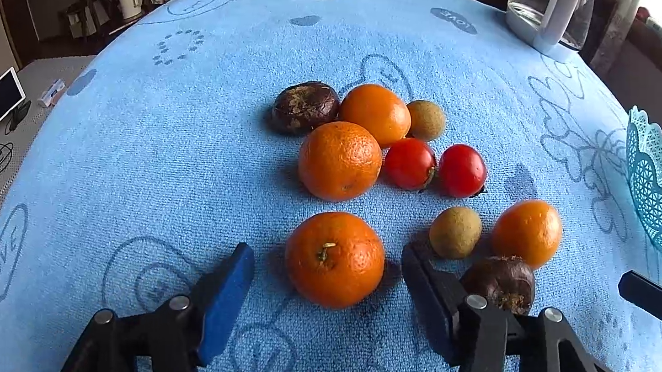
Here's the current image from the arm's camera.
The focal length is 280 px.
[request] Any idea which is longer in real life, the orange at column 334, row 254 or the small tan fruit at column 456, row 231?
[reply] the orange
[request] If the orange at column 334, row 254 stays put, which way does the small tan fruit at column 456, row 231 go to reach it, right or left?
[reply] left
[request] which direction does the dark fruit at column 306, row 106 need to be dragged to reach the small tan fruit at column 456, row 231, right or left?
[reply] right
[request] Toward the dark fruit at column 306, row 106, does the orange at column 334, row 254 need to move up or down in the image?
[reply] up
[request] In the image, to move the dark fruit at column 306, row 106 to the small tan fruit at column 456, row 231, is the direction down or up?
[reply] down
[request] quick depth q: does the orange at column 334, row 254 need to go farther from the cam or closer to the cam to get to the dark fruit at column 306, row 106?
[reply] farther
